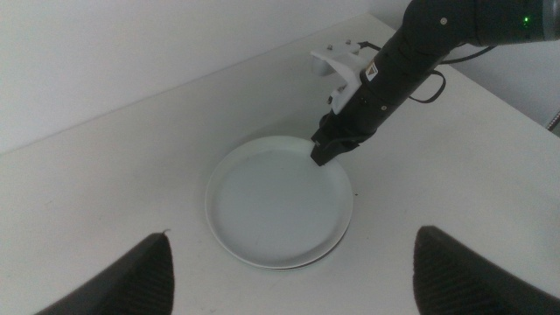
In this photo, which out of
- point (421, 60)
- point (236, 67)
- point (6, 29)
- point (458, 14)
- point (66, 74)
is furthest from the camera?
point (236, 67)

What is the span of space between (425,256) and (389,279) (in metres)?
0.399

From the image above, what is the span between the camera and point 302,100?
679 millimetres

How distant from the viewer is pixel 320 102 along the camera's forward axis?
0.678 metres

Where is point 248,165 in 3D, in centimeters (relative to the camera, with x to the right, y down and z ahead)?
(-5.2, 0.9, 57.8)

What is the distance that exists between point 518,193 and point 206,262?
0.447 m

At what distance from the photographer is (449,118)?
0.666 meters

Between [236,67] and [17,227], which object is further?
[236,67]

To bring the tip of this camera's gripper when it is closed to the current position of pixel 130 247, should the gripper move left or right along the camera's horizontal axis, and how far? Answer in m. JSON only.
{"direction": "left", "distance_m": 0.193}

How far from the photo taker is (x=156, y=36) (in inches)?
23.61

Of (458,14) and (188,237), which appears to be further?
(188,237)

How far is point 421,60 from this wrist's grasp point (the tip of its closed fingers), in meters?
0.304

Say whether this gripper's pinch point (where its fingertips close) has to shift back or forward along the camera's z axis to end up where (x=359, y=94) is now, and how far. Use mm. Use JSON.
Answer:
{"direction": "forward", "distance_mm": 315}

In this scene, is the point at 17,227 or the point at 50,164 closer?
the point at 17,227

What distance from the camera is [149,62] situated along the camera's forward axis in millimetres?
624

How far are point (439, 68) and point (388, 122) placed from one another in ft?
0.629

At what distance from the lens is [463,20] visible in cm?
32.7

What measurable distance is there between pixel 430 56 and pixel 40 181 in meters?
0.517

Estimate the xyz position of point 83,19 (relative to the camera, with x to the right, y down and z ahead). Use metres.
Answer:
(-0.262, -0.183, 0.520)

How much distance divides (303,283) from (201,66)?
16.39 inches

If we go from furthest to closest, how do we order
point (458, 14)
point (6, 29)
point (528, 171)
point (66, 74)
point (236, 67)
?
point (236, 67) > point (528, 171) > point (66, 74) > point (6, 29) > point (458, 14)

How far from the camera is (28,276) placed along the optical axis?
0.461 meters

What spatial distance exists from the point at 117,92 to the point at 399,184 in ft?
1.486

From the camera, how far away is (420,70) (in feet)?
1.239

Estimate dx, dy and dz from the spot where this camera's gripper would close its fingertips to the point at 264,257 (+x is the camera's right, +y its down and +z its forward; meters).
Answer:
(-0.028, 0.091, 0.365)

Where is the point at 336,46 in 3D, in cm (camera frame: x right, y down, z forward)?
(6.4, -13.8, 48.4)

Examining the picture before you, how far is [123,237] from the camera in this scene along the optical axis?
1.635ft
